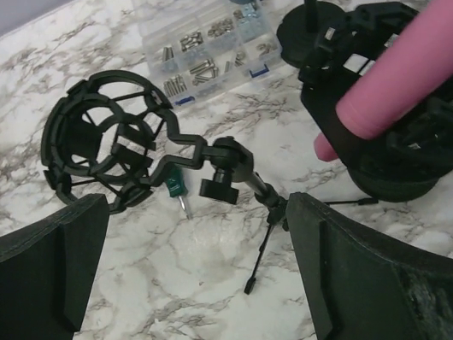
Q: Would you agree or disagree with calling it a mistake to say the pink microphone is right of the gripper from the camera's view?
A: disagree
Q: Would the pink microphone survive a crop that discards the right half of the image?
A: no
